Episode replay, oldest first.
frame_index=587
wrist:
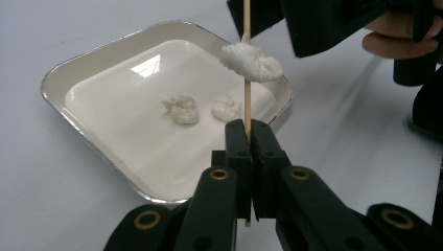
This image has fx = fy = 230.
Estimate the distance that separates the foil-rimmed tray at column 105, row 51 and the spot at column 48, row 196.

About 12.1 cm.

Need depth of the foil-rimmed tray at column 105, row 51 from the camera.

The foil-rimmed tray at column 105, row 51 sits about 19.2 cm away.

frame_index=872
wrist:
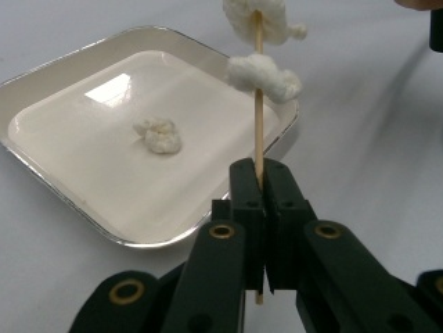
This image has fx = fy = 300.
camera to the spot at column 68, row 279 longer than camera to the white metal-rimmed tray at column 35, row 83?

Nope.

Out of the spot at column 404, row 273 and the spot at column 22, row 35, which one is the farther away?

The spot at column 22, row 35 is the more distant one.

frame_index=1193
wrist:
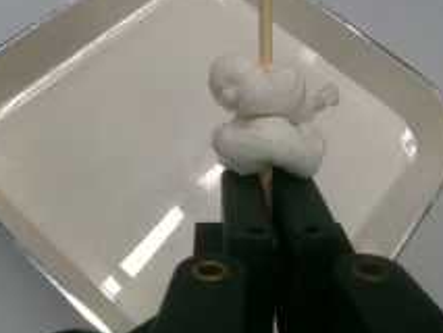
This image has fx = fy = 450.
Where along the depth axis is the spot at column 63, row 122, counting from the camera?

The depth is 16.9 cm.

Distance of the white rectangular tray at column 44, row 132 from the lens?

Roughly 16.6 cm.

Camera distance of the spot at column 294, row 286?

About 7.5 cm.

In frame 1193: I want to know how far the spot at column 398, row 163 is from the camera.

It's about 18.4 cm away.

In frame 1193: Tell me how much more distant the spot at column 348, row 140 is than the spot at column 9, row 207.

My estimate is 3.6 cm.

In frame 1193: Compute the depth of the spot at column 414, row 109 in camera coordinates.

It's about 18.8 cm away.

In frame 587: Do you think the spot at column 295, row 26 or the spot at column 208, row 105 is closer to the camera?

The spot at column 295, row 26 is closest.

